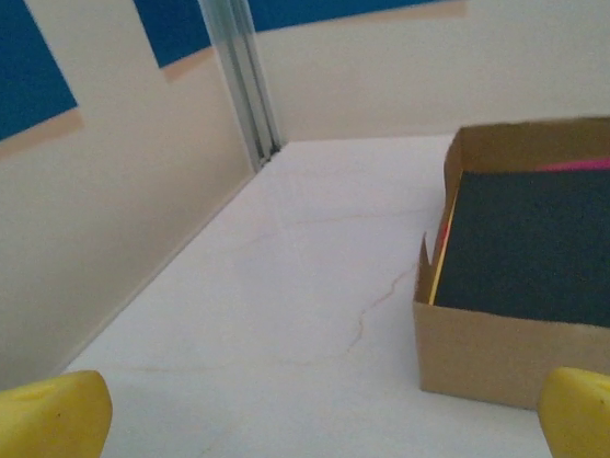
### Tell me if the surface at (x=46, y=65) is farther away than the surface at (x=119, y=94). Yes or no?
no

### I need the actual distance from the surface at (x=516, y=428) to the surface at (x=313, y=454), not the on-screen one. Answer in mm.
91

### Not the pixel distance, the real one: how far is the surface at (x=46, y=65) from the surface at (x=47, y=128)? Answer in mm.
49

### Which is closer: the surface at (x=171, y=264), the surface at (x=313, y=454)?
surface at (x=313, y=454)

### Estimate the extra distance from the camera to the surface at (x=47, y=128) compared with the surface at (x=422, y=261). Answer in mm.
125

